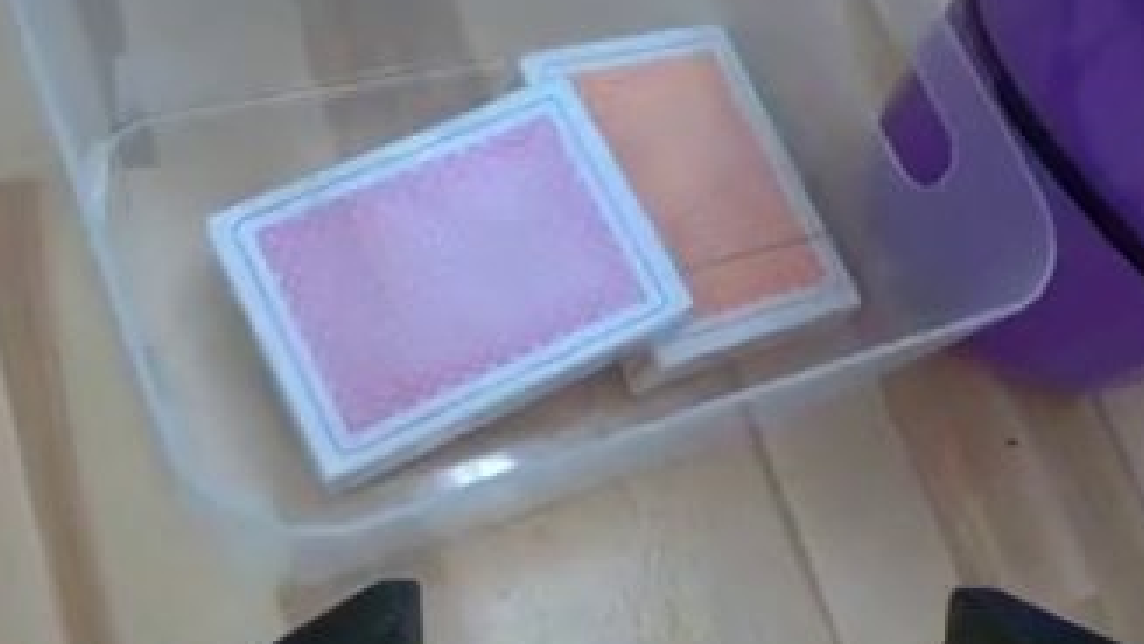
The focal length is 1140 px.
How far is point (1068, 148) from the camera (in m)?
0.251
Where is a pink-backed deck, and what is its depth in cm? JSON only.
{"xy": [442, 274], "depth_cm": 25.5}
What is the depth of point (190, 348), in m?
0.264
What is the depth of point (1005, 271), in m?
0.260
